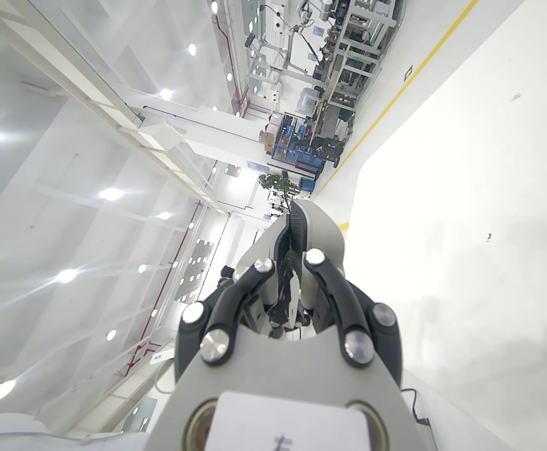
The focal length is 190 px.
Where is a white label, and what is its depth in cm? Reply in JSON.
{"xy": [245, 422], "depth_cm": 4.5}
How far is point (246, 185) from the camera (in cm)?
774.1
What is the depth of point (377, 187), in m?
0.605
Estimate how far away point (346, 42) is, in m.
3.241
